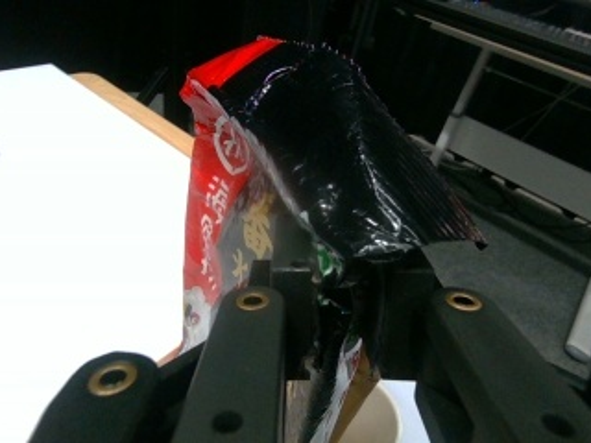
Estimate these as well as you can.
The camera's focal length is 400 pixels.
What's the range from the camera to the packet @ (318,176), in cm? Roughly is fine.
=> 8 centimetres.
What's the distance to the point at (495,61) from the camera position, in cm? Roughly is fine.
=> 158 centimetres.
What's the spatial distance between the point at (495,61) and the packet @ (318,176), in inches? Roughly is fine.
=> 71 inches.
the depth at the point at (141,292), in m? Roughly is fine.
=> 0.35 metres.
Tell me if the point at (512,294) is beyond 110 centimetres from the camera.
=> Yes.
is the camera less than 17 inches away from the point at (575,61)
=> No.
